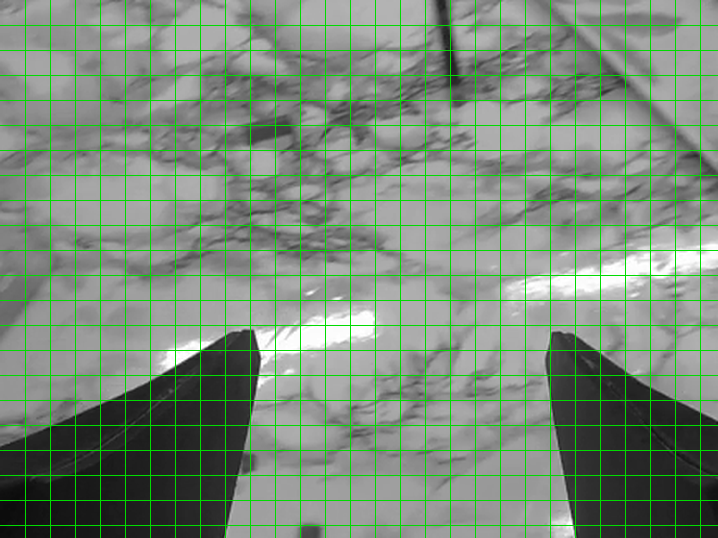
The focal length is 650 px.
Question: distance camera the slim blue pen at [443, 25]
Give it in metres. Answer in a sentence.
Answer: The depth of the slim blue pen at [443, 25] is 0.428 metres.

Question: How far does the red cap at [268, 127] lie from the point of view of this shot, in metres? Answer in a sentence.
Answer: The red cap at [268, 127] appears at a camera distance of 0.417 metres.

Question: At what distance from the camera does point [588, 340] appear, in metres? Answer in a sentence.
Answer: Relative to the camera, point [588, 340] sits at a depth of 0.393 metres.

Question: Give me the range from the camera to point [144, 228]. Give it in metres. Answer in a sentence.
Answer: The depth of point [144, 228] is 0.415 metres.

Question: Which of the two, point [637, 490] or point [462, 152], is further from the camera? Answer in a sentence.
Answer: From the camera's viewpoint, the farther of point [637, 490] and point [462, 152] is point [462, 152].

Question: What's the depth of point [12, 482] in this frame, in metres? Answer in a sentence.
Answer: The range from the camera to point [12, 482] is 0.069 metres.

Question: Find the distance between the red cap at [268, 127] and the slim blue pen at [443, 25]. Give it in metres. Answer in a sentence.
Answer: In the real scene, the red cap at [268, 127] and the slim blue pen at [443, 25] are separated by 0.135 metres, point to point.

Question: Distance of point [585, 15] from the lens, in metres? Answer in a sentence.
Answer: The distance from the camera to point [585, 15] is 0.428 metres.

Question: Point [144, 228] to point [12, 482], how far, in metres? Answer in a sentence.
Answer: The Euclidean distance from point [144, 228] to point [12, 482] measures 0.361 metres.

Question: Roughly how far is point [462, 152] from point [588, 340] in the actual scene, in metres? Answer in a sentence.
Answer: The 3D distance between point [462, 152] and point [588, 340] comes to 0.145 metres.

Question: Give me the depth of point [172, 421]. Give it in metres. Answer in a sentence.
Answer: From where the picture was taken, point [172, 421] is about 0.103 metres away.

